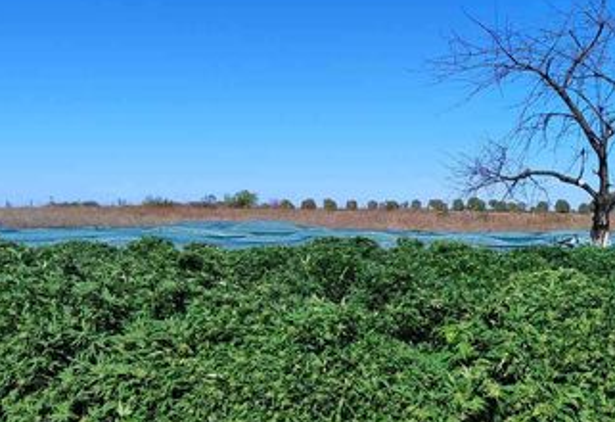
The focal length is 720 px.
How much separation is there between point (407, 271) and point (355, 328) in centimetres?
153

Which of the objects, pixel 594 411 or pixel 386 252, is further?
pixel 386 252

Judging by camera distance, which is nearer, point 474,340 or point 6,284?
point 474,340

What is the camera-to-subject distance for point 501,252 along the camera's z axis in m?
6.99

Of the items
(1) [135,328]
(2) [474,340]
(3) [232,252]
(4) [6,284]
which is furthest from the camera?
(3) [232,252]

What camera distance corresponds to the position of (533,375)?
2.86 meters

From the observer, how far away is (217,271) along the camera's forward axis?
528 cm

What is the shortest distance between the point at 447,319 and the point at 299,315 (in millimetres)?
742

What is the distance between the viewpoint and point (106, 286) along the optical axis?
4.22 m

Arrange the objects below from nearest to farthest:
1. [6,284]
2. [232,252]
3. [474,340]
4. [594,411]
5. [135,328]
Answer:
1. [594,411]
2. [474,340]
3. [135,328]
4. [6,284]
5. [232,252]

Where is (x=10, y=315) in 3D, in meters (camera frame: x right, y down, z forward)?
(-1.56, 0.56, 3.97)

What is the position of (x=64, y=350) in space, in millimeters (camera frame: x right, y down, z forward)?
(-1222, 711, 3762)

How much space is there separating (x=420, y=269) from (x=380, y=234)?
455cm

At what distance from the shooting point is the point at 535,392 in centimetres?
276

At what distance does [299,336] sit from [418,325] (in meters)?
0.64

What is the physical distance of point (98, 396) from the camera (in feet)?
11.2

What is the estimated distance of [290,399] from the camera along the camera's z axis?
307 cm

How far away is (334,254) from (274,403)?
8.45 feet

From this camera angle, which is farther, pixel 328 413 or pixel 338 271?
pixel 338 271

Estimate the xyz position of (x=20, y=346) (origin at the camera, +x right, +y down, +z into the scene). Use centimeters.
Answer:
(-142, 68, 371)

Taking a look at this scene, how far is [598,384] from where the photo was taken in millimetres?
2781

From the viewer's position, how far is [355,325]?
3425 mm

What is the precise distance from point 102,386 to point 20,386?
0.48 m
